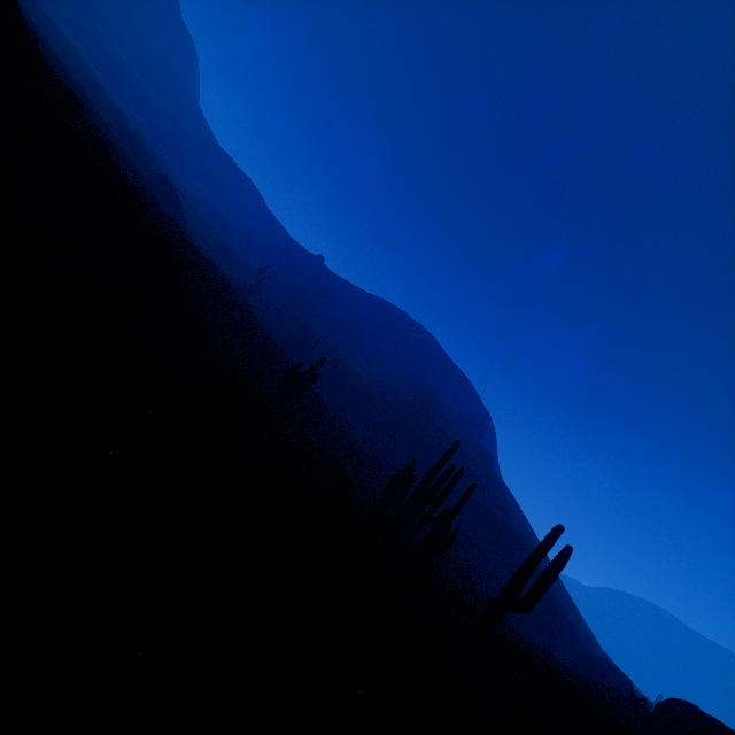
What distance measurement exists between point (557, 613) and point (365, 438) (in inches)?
1184

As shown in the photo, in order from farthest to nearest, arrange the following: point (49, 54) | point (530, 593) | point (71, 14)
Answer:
point (71, 14)
point (49, 54)
point (530, 593)

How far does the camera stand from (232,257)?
220 ft

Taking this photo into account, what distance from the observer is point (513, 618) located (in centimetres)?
3728

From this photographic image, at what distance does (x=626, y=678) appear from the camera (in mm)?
35625

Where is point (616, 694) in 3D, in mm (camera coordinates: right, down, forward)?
(12316, 16184, 18203)

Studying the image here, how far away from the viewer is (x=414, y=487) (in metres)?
45.8

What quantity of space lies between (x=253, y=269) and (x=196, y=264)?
174 feet

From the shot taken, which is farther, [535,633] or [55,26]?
[55,26]

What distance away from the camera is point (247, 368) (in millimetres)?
24719

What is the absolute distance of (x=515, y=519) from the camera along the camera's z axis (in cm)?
5512

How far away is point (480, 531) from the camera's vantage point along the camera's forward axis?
44.4 meters

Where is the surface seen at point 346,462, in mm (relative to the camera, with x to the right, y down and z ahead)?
(-1702, 7589, 29438)

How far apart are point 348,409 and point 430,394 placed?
2375 centimetres

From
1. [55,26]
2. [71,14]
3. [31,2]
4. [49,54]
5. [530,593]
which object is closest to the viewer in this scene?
[530,593]

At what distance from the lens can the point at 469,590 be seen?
920 inches

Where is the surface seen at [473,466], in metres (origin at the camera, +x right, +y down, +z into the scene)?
(16.77, 15.68, 58.00)

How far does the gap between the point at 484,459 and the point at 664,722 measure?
49.1 meters

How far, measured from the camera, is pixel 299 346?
55344 millimetres

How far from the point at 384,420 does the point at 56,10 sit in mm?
93215

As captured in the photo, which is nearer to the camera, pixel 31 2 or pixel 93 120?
pixel 93 120

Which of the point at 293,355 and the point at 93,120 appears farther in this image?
the point at 293,355

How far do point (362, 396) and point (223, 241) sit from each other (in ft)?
132
